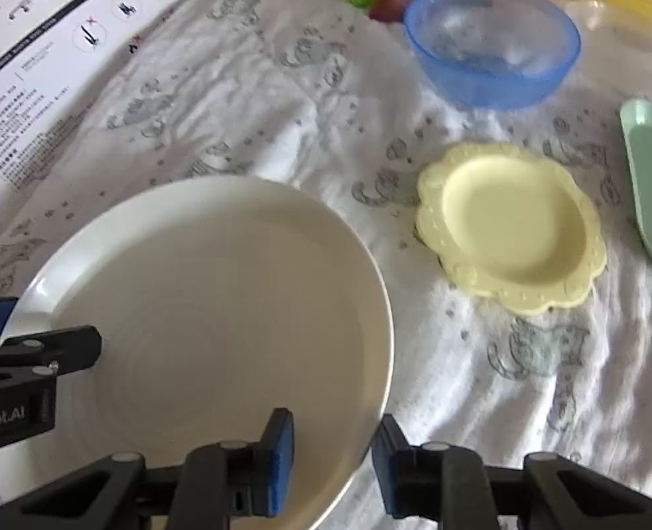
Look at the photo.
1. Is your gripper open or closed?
It is open.
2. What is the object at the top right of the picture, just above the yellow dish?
It is a translucent blue bowl.
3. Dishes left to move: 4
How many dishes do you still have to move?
4 dishes
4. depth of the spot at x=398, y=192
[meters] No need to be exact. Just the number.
0.25
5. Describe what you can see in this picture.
Black gripper jaws reach in over a large off-white plate on a wrinkled cloth with grey animal prints, with a small scalloped yellow dish, a blue bowl, part of a green dish and a printed sheet around it.
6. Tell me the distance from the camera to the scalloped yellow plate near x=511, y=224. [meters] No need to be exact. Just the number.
0.23
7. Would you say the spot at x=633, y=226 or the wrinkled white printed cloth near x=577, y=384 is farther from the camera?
spot at x=633, y=226
